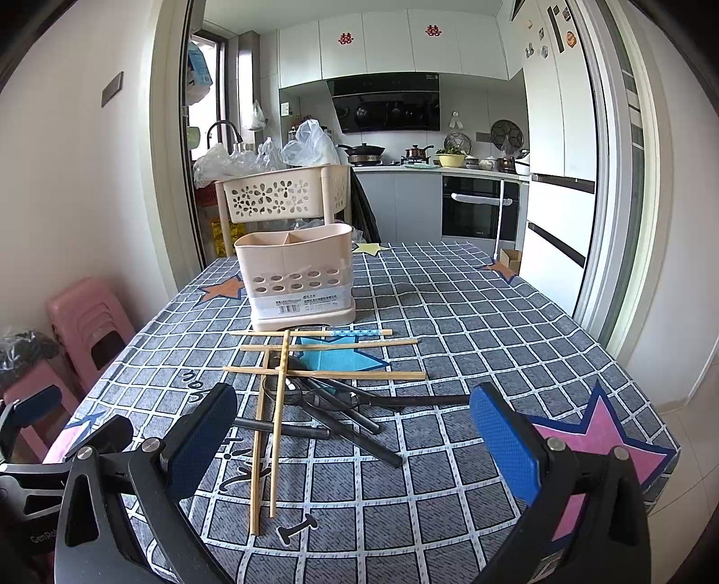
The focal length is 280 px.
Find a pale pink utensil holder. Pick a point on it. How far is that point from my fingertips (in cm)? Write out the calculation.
Where the fingertips would meet: at (354, 383), depth ~ 12.9 cm
Pale pink utensil holder: at (295, 274), depth ~ 34.9 cm
Forward = object depth - fingertip depth = 34.9 - 12.9 = 22.0 cm
Right of the fingertips ~ -7.3 cm
Down from the fingertips ~ -7.8 cm
Straight-line distance = sqrt(forward**2 + right**2 + down**2) = sqrt(22.0**2 + (-7.3)**2 + (-7.8)**2) = 24.5 cm
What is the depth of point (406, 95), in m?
1.69
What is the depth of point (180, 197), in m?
0.71
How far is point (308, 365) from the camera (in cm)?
31.6
